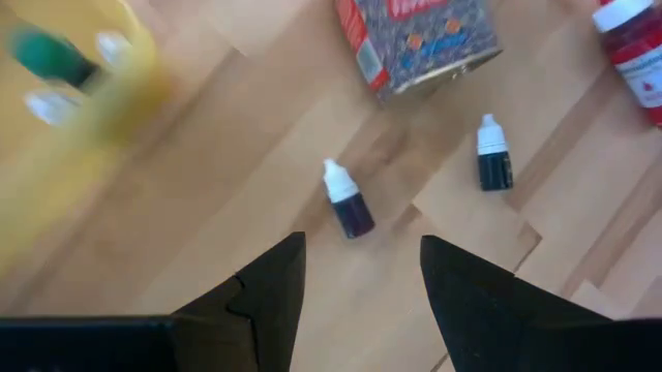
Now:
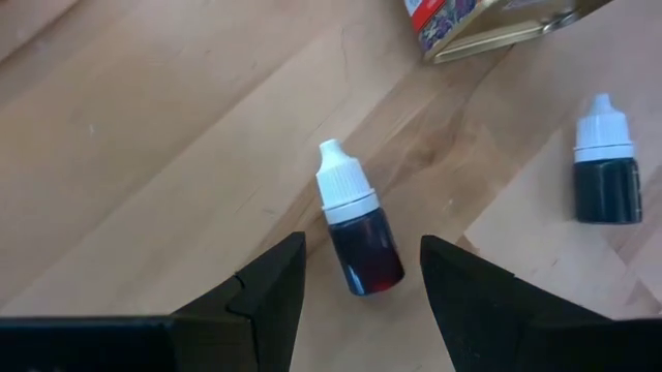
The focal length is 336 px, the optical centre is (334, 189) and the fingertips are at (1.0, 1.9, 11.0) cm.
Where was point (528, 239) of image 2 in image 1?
[452, 202]
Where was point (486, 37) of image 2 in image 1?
[417, 88]
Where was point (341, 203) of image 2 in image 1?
[338, 191]
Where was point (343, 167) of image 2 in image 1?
[338, 173]
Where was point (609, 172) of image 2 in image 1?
[494, 160]
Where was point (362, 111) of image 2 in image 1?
[346, 139]
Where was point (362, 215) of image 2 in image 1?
[349, 197]
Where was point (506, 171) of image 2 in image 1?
[437, 162]
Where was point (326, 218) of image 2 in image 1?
[330, 200]
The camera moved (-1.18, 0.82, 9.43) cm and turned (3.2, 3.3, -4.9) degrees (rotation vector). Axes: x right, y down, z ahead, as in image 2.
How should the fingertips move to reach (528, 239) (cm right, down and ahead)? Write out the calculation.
In image 1: (452, 202)
Lens distortion: small
Corrected for the turn = (452, 202) rotated by (-3.2, -3.3, 4.9) degrees = (429, 230)
Disparity in x = 429 - 528 = -99 px
Pixels from centre = 429 - 334 = 95 px
Depth = (focal length * move right - pixels from centre * move ahead) / disparity = (336 * (-1.18) - 95 * 9.43) / (-99) = (-396.48 - 895.85) / (-99) = -1292.33 / (-99) = 13.1 cm
Right of the camera = (x - centre x) * depth / focal length = (528 - 334) * 13.1 / 336 = 7.6 cm
Down from the camera = (y - centre y) * depth / focal length = (239 - 189) * 13.1 / 336 = 1.9 cm
Offset = (right, down, depth) - fingertips = (7.6, 1.9, 13.1) - (1.0, 1.9, 11.0) = (6.6, 0.0, 2.1) cm
Would closing now pinch that exact spot? no
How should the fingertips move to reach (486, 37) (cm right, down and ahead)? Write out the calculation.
In image 1: (417, 88)
Lens distortion: small
Corrected for the turn = (417, 88) rotated by (-3.2, -3.3, 4.9) degrees = (403, 116)
Disparity in x = 403 - 486 = -83 px
Pixels from centre = 403 - 334 = 69 px
Depth = (focal length * move right - pixels from centre * move ahead) / disparity = (336 * (-1.18) - 69 * 9.43) / (-83) = (-396.48 - 650.67) / (-83) = -1047.15 / (-83) = 12.6 cm
Right of the camera = (x - centre x) * depth / focal length = (486 - 334) * 12.6 / 336 = 5.7 cm
Down from the camera = (y - centre y) * depth / focal length = (37 - 189) * 12.6 / 336 = -5.7 cm
Offset = (right, down, depth) - fingertips = (5.7, -5.7, 12.6) - (1.0, 1.9, 11.0) = (4.7, -7.6, 1.6) cm
Would closing now pinch that exact spot? no
